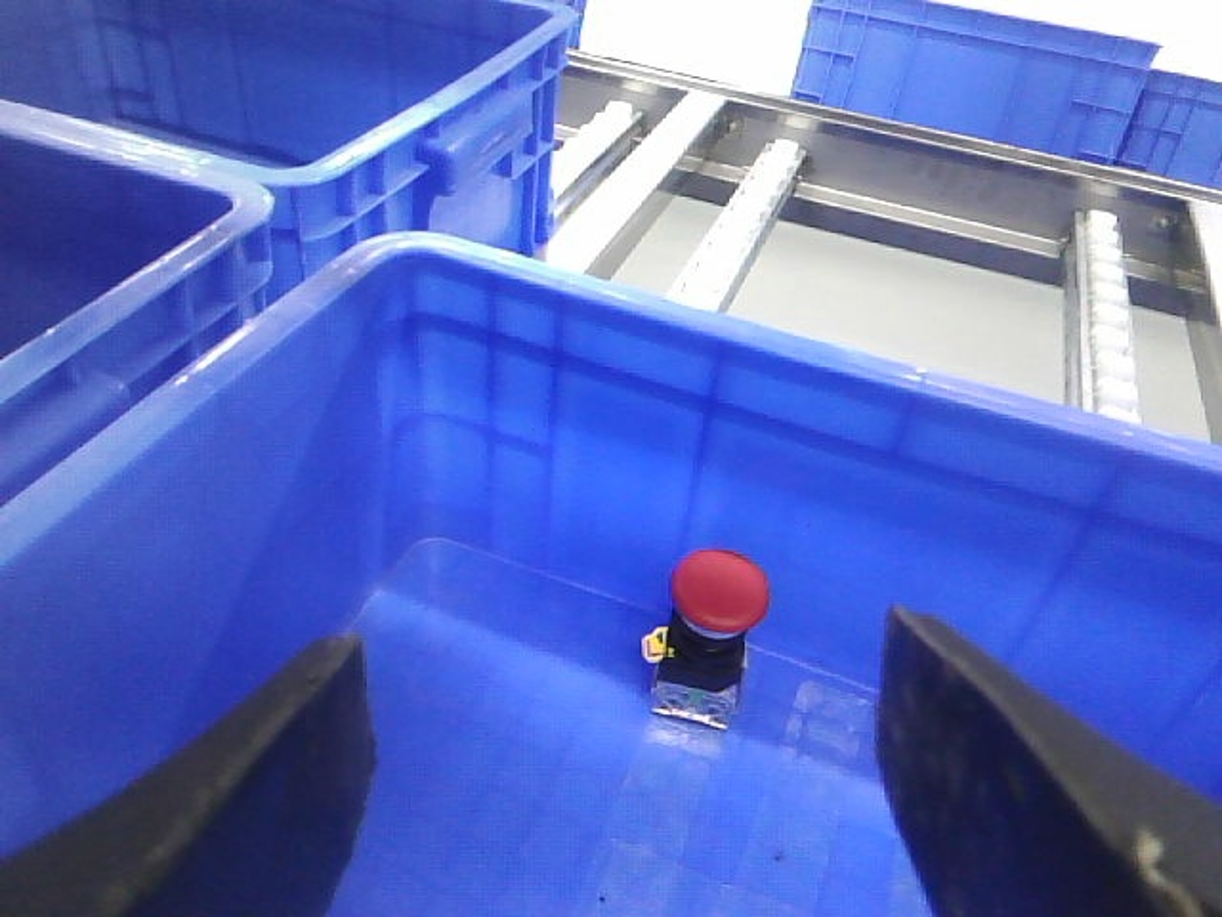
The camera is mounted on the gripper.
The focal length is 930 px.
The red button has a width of 36 millimeters.
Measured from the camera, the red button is 348 millimeters away.
